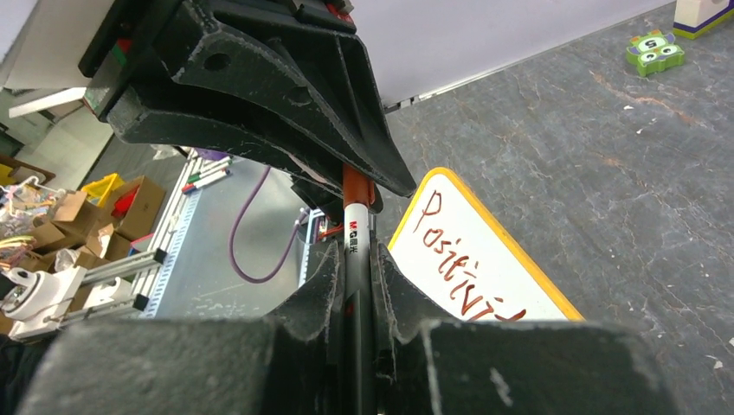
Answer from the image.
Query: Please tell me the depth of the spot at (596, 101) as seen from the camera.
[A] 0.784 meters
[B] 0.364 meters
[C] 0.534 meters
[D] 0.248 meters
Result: [C] 0.534 meters
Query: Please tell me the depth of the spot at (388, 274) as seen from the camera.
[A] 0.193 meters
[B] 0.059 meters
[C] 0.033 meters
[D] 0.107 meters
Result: [D] 0.107 meters
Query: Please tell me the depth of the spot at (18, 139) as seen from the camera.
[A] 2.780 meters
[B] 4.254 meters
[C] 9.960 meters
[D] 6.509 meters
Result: [B] 4.254 meters
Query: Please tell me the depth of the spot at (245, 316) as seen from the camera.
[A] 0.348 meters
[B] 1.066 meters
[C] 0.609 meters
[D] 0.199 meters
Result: [C] 0.609 meters
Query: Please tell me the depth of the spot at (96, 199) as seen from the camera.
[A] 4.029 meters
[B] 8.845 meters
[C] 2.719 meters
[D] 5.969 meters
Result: [C] 2.719 meters
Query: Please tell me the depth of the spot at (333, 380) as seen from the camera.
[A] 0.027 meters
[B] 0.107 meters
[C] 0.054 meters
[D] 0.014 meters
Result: [C] 0.054 meters
